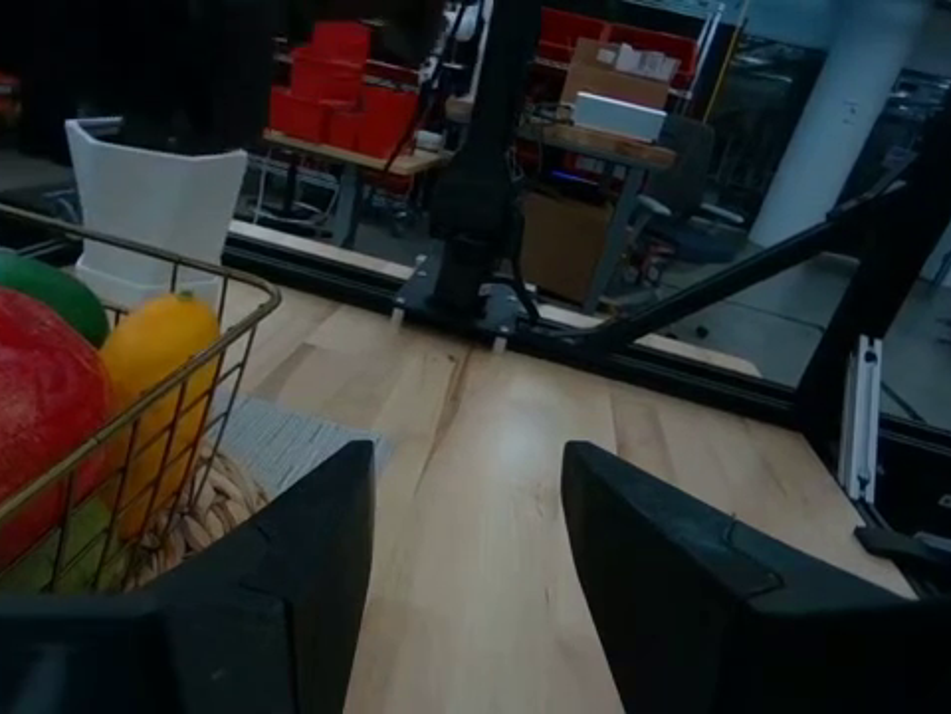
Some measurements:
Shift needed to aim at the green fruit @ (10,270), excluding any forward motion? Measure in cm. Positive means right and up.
(-17.1, +0.4)

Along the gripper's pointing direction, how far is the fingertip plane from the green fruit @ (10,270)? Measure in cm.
15.0

